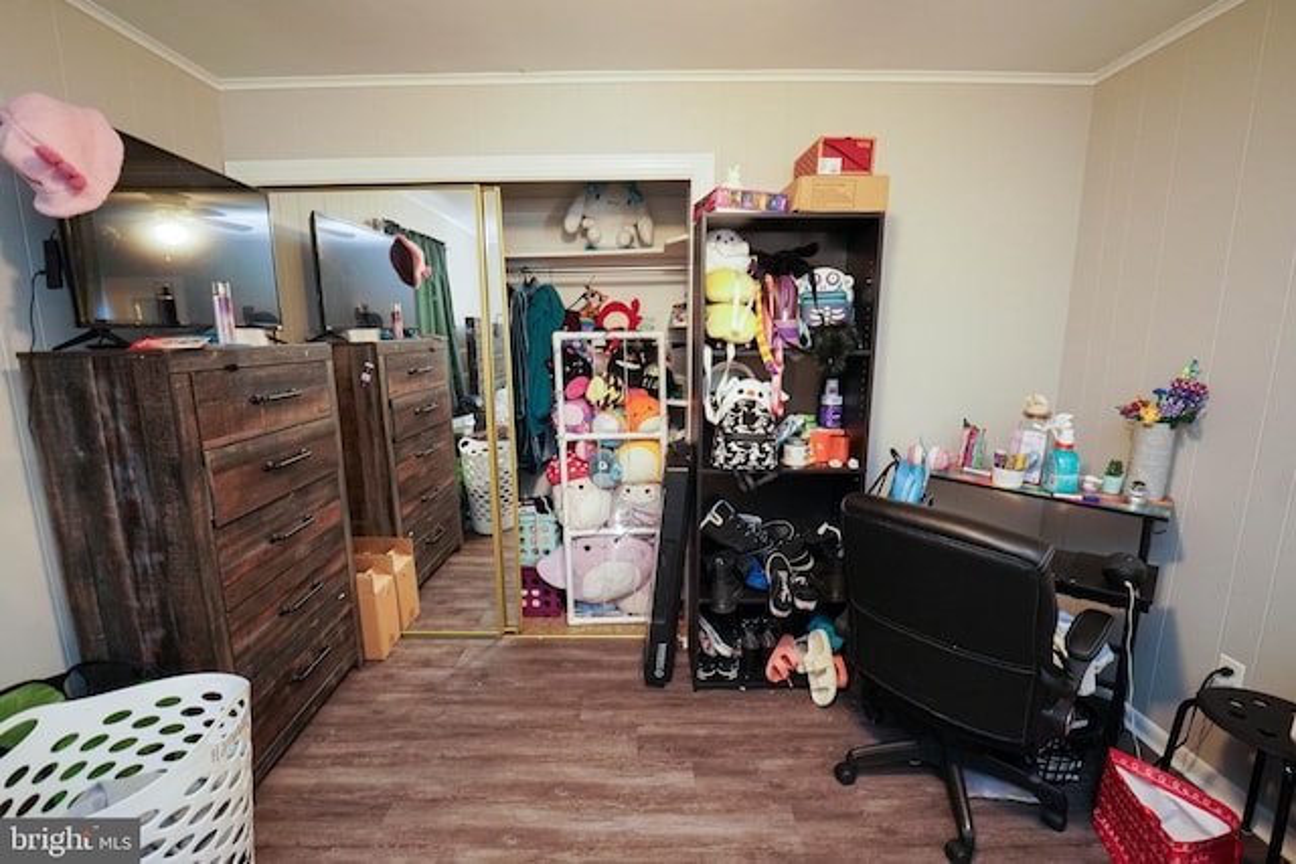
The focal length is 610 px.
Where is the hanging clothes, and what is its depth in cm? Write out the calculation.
Location: (533, 369)
Opposite edges: (533, 278), (533, 470)
Size in the image = 470 - 278 = 192 px
Actual size ≈ 79.9 cm
Distance = focal length × actual size / size in the image = 610 × 79.9 / 192 = 253.8 cm
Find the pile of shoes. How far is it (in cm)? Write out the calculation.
Location: (770, 561)
Opposite edges: (707, 547), (843, 581)
Size in the image = √((843 - 707)² + (581 - 547)²) = 140 px
Actual size ≈ 49.9 cm
Distance = focal length × actual size / size in the image = 610 × 49.9 / 140 = 217.4 cm
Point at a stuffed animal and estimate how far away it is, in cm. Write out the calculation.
Location: (602, 567)
Opposite edges: (537, 569), (655, 565)
Size in the image = √((655 - 537)² + (569 - 565)²) = 118 px
Actual size ≈ 48.7 cm
Distance = focal length × actual size / size in the image = 610 × 48.7 / 118 = 251.8 cm
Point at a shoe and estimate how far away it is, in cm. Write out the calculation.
Location: (819, 668)
Opposite edges: (815, 630), (825, 707)
Size in the image = √((825 - 815)² + (707 - 630)²) = 78 px
Actual size ≈ 26.9 cm
Distance = focal length × actual size / size in the image = 610 × 26.9 / 78 = 210.4 cm
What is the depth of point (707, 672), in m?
2.17
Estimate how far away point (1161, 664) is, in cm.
190.0
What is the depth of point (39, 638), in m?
1.65
